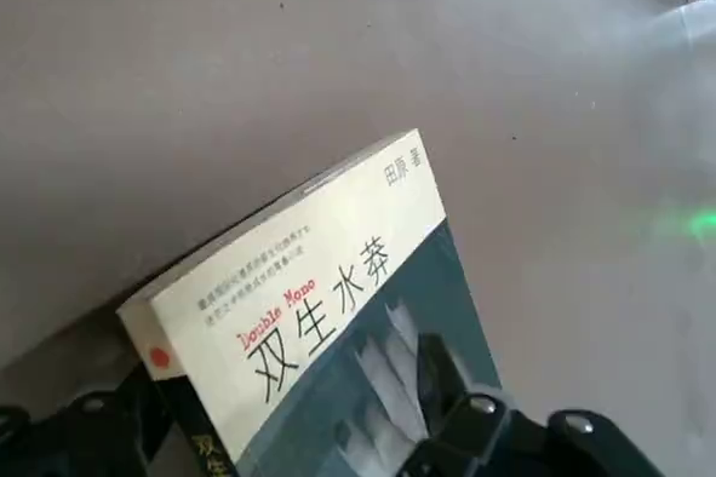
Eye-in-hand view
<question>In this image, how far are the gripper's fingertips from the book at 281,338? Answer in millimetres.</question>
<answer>Approx. 12mm</answer>
